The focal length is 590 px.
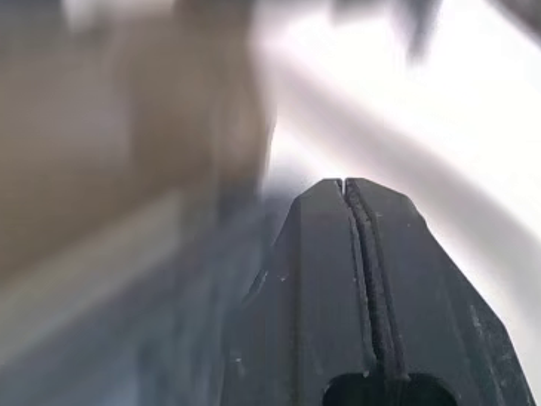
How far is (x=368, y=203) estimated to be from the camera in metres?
0.080

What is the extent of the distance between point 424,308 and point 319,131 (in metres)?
0.315

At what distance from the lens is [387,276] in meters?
0.068

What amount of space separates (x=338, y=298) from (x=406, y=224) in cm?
1.7

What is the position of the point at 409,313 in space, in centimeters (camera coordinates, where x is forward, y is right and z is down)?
(6.3, 1.5, 1.2)

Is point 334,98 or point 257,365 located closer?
point 257,365

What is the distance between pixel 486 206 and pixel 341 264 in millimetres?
385

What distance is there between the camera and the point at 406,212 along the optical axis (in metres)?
0.079

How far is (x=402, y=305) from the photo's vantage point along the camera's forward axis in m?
0.064

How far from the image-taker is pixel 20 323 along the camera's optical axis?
191mm

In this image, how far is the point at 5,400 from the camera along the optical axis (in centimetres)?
19.1

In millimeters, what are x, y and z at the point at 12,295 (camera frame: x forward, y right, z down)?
(178, -76, 27)

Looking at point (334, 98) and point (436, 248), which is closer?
point (436, 248)

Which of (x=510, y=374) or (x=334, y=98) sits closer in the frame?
(x=510, y=374)

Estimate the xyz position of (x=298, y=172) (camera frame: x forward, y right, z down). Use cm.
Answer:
(32.6, 1.6, -1.7)

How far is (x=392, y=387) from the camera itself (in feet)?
0.191

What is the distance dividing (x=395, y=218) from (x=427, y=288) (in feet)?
0.043

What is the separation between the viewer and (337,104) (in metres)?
0.409

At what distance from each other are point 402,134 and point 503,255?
11.2 cm

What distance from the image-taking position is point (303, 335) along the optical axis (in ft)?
0.200

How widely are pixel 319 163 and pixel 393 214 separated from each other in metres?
0.270
